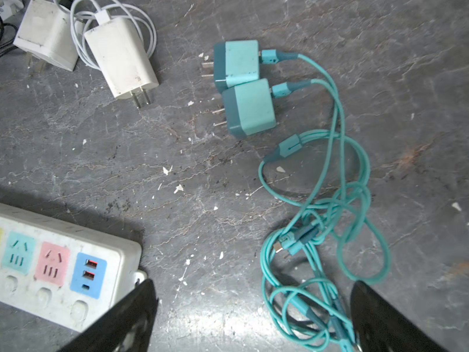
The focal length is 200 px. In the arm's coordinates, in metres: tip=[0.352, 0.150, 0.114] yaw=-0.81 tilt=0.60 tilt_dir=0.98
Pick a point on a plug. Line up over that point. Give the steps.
Plug: pixel (115, 43)
Going straight down, the gripper lands at: (267, 245)
Gap right in the picture ≈ -0.150 m
Gap up in the picture ≈ 0.188 m
Picture right, in the arm's axes = (cos(yaw), sin(yaw)) = (cos(-0.81), sin(-0.81)) = (0.689, -0.724)
Picture up, in the arm's axes = (-sin(yaw), cos(yaw)) = (0.724, 0.689)
Move = gap right · picture right + gap up · picture up = -0.150 · (0.689, -0.724) + 0.188 · (0.724, 0.689) = (0.033, 0.238) m
Goal = tip + move = (0.352, 0.150) + (0.033, 0.238) = (0.385, 0.388) m
Distance to move = √(0.033² + 0.238²) = 0.240 m
Lined up before moving (within 0.02 m)? 0.240 ≥ 0.02, so no
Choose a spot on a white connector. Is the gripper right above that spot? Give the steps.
White connector: pixel (42, 37)
Going straight down, the gripper lands at: (267, 245)
Gap right in the picture ≈ -0.250 m
Gap up in the picture ≈ 0.212 m
Picture right, in the arm's axes = (cos(yaw), sin(yaw)) = (cos(-0.81), sin(-0.81)) = (0.689, -0.724)
Picture up, in the arm's axes = (-sin(yaw), cos(yaw)) = (0.724, 0.689)
Move = gap right · picture right + gap up · picture up = -0.250 · (0.689, -0.724) + 0.212 · (0.724, 0.689) = (-0.019, 0.327) m
Goal = tip + move = (0.352, 0.150) + (-0.019, 0.327) = (0.333, 0.477) m
Distance to move = √((-0.019)² + 0.327²) = 0.328 m
Lined up (within 0.02 m)? 0.328 ≥ 0.02, so no
